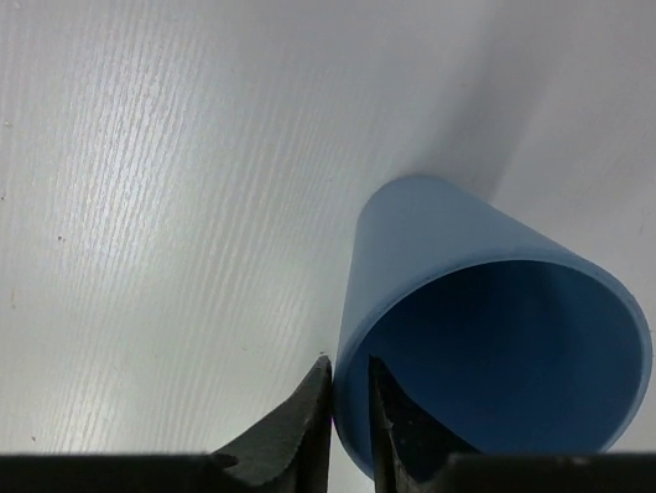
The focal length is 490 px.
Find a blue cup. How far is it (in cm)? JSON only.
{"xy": [514, 340], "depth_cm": 18.7}
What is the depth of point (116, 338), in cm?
26.1
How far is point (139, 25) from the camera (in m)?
0.193
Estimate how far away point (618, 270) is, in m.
0.259
